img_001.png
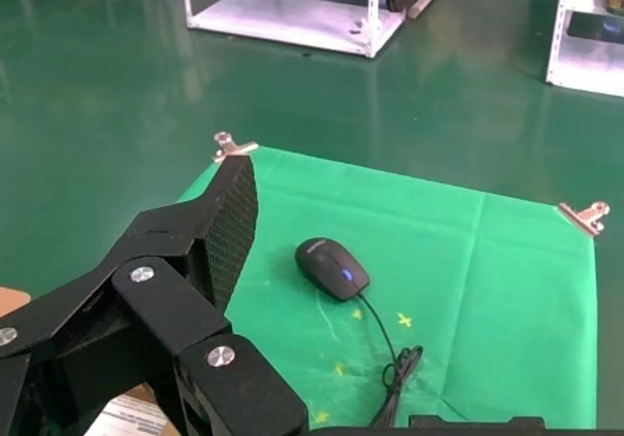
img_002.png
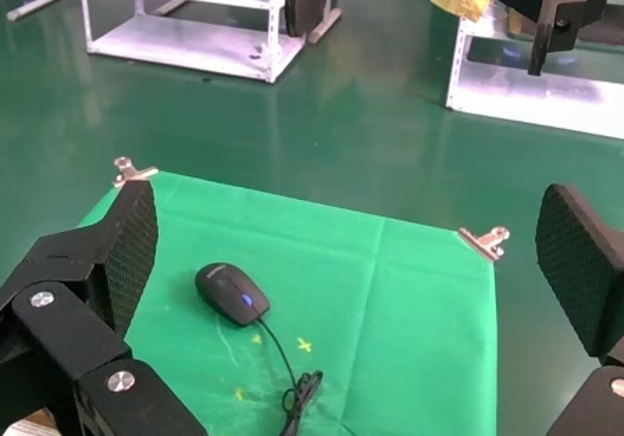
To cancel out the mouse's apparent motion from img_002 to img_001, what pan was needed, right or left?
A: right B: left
A
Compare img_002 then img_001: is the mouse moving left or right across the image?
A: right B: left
A
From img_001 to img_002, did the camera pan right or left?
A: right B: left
A
